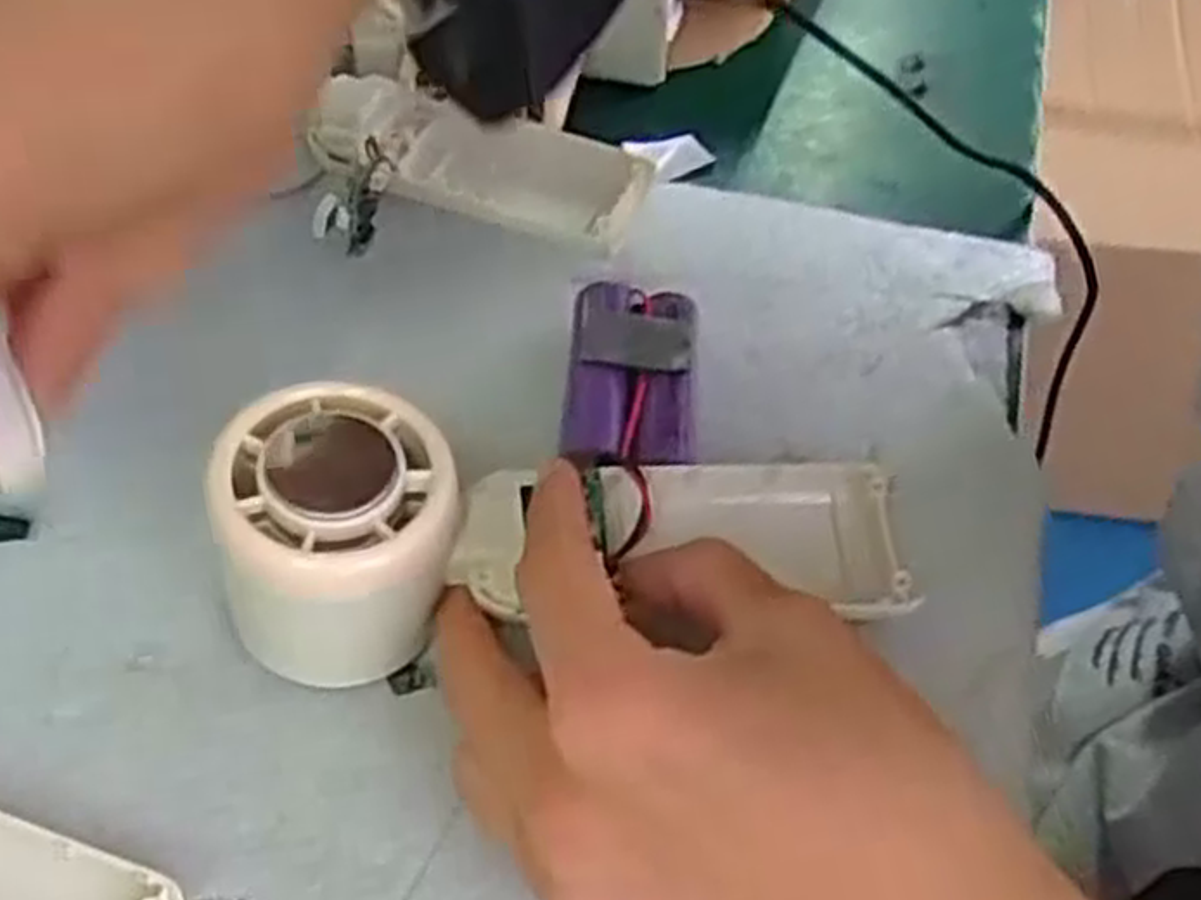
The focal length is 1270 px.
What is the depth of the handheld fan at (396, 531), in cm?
31.0
